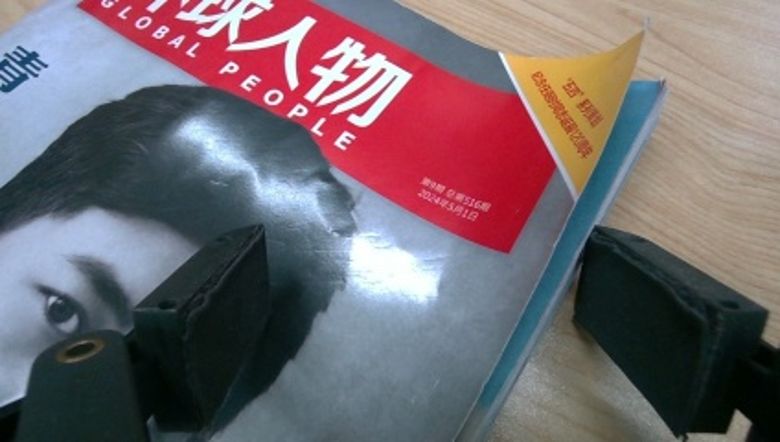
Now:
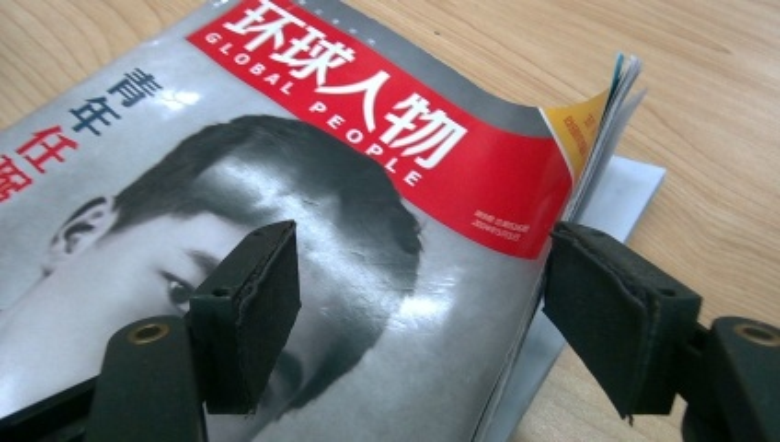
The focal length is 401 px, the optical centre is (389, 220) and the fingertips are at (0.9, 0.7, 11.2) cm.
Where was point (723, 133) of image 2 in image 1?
[736, 40]
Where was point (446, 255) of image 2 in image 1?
[385, 235]
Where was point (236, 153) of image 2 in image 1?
[131, 134]
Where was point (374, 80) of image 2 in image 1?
[297, 28]
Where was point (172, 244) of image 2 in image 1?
[50, 250]
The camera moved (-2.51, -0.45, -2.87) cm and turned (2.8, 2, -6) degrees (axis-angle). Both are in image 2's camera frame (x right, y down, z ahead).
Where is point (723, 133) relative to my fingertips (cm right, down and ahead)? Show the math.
Same point in image 1: (736, 40)
Lens distortion: small
Corrected for the turn = (736, 40) rotated by (-2.8, -2, 6) degrees = (721, 102)
Parallax in y = 102 − 133 = -31 px
Pixels from centre = 102 − 220 = -118 px
Depth = (focal length × move down − pixels from centre × move ahead) / parallax = (401 × (-0.45) − (-118) × (-2.87)) / (-31) = (-180.45 − 338.66) / (-31) = -519.11 / (-31) = 16.7 cm
Right of the camera ≈ 14.1 cm
Down from the camera ≈ -3.7 cm
From the fingertips = (right, down, depth) − fingertips = (14.1, -3.7, 16.7) − (0.9, 0.7, 11.2) = (13.2, -4.4, 5.5) cm
If I closed now, would that point be between the fingertips? no
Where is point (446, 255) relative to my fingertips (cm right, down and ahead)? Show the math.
Same point in image 1: (385, 235)
Lens distortion: small
Corrected for the turn = (385, 235) rotated by (-2.8, -2, 6) degrees = (368, 253)
Parallax in x = 368 − 446 = -78 px
Pixels from centre = 368 − 389 = -21 px
Depth = (focal length × move right − pixels from centre × move ahead) / parallax = (401 × (-2.51) − (-21) × (-2.87)) / (-78) = (-1006.51 − 60.27) / (-78) = -1066.78 / (-78) = 13.7 cm
Right of the camera = (x − centre x) × depth / focal length = (446 − 389) × 13.7 / 401 = 1.9 cm
Down from the camera = (y − centre y) × depth / focal length = (255 − 220) × 13.7 / 401 = 1.2 cm
From the fingertips = (right, down, depth) − fingertips = (1.9, 1.2, 13.7) − (0.9, 0.7, 11.2) = (1.0, 0.5, 2.5) cm
If I closed now, would that point be between the fingertips? no
